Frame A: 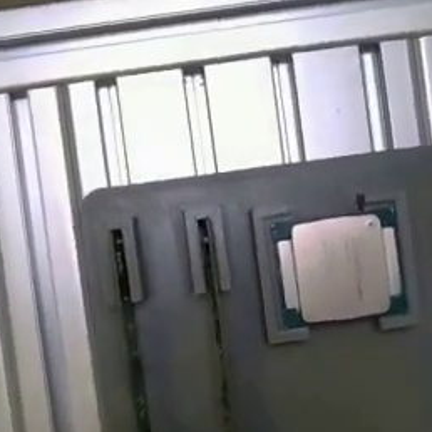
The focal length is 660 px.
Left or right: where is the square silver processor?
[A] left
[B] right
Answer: [B] right
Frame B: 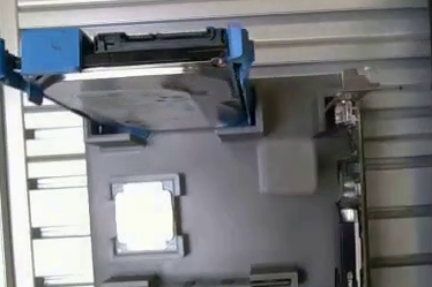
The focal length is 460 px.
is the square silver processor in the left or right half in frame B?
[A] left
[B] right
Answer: [A] left
